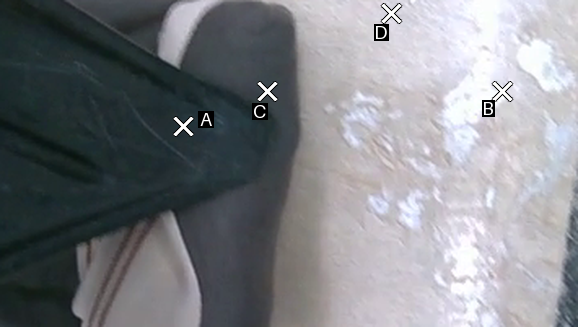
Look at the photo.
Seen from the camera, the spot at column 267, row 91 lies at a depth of 6.5 in.
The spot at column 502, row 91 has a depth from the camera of 6.9 in.
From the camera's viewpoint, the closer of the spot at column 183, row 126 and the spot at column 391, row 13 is the spot at column 183, row 126.
